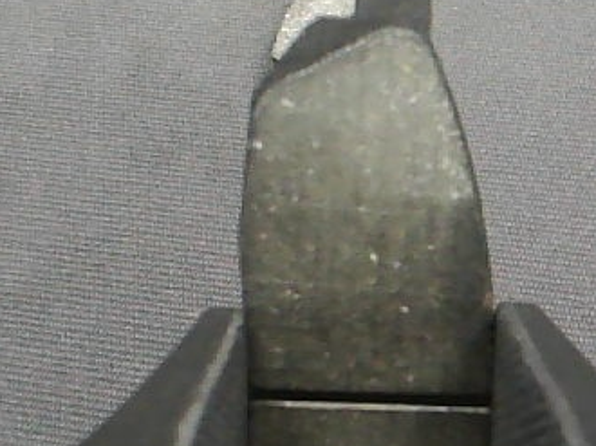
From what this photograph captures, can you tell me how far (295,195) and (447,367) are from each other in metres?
0.03

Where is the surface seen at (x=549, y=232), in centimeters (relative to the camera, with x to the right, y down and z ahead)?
(8.9, 0.3, 31.2)

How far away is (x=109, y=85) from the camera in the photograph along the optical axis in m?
0.37

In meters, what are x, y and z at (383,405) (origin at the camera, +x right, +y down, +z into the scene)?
(0.012, 0.025, 0.123)

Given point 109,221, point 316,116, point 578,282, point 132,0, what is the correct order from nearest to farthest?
point 316,116 → point 578,282 → point 109,221 → point 132,0

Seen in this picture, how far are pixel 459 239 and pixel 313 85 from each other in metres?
0.03

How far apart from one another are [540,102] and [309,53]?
0.779 ft

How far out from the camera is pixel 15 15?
39.1 centimetres

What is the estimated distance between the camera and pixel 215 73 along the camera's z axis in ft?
1.19

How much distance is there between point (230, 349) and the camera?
0.349 ft

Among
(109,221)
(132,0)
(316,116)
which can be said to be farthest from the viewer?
(132,0)

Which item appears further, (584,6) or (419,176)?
(584,6)

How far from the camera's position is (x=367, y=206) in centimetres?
12.0

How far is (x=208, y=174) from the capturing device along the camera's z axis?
0.34 metres

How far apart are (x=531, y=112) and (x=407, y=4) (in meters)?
0.23

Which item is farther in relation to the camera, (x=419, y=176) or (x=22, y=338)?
(x=22, y=338)

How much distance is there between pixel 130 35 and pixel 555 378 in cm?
31.2

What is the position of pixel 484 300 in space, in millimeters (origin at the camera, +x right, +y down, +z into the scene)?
(26, 11, 122)

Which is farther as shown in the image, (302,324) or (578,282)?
(578,282)

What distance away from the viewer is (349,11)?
13.81 inches

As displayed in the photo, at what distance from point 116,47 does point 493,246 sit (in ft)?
0.58

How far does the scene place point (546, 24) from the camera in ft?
1.17

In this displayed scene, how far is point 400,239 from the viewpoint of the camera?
12.1 centimetres
